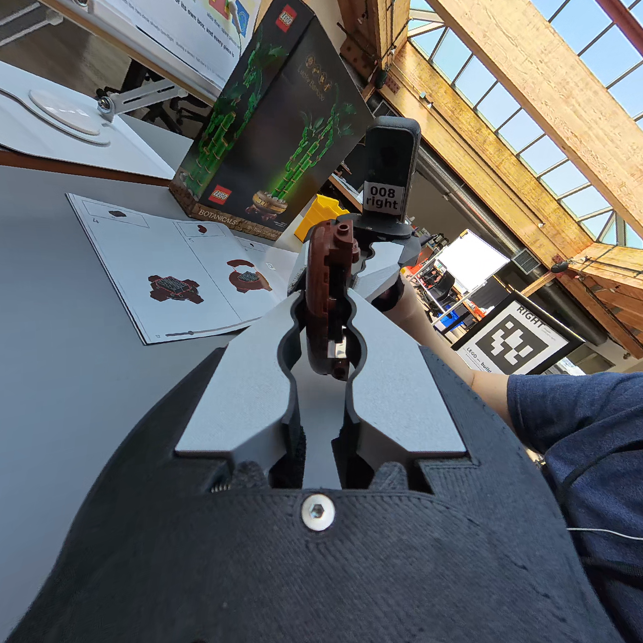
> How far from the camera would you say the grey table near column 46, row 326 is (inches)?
7.0 inches
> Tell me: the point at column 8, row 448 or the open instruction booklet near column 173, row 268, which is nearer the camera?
the point at column 8, row 448
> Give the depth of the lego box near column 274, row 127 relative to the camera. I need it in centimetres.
34.3 centimetres
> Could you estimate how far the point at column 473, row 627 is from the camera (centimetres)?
3.9 centimetres
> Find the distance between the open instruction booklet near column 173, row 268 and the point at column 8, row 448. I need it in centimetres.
19.4 centimetres
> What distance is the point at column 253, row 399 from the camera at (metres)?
0.077 metres
